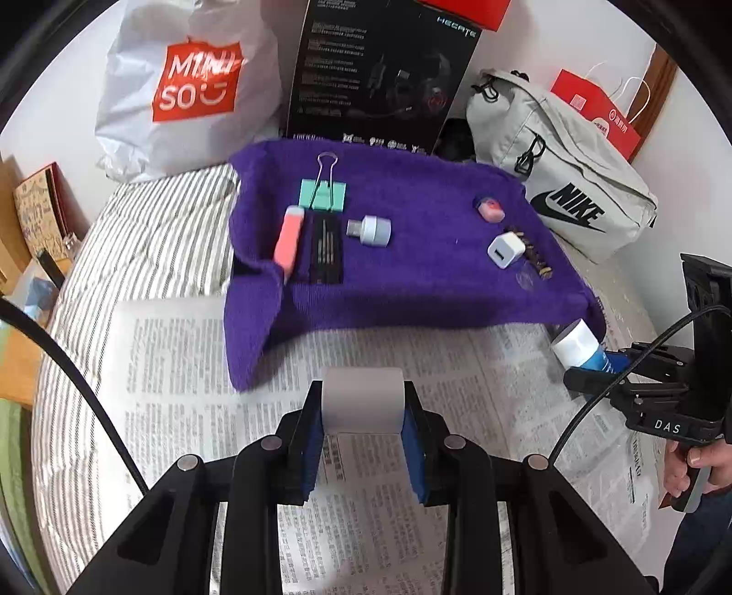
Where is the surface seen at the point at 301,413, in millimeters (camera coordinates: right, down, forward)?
(-21, 34, 94)

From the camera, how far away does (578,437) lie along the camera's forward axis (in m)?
0.175

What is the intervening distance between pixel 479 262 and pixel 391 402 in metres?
0.203

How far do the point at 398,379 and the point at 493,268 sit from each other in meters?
0.202

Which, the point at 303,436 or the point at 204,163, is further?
the point at 204,163

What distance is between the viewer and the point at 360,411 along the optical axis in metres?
0.099

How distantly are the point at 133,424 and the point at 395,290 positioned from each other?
18.4 centimetres

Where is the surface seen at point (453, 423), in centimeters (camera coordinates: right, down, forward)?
(6.0, 6.9, 16.8)

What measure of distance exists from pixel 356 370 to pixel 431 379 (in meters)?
0.093

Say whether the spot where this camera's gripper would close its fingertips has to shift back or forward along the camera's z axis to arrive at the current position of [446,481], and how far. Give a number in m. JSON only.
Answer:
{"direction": "back", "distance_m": 0.063}

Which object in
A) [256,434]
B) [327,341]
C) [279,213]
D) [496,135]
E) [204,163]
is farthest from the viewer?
[496,135]

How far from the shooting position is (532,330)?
0.749 feet

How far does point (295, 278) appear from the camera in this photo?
0.195 meters

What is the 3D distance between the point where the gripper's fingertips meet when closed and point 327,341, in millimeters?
59

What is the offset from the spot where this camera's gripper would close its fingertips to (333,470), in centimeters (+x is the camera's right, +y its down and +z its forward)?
(-1.5, 5.0, 0.9)

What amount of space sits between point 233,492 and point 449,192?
1.158ft

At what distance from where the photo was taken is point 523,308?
0.204 metres

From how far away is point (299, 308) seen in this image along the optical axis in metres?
0.155

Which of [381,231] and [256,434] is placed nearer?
[256,434]

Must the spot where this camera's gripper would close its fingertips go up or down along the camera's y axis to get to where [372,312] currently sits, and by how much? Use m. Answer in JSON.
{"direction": "up", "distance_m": 0.038}

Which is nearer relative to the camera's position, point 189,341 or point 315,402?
point 315,402

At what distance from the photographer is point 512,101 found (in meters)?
0.257

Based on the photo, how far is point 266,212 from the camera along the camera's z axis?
20.8 cm

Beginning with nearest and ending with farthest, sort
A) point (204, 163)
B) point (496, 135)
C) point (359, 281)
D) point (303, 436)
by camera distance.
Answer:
point (303, 436), point (359, 281), point (204, 163), point (496, 135)

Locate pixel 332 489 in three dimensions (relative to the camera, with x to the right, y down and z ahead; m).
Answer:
(-0.016, 0.094, 0.133)

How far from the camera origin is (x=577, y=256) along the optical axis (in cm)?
34.6

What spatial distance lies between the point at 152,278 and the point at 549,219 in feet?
1.609
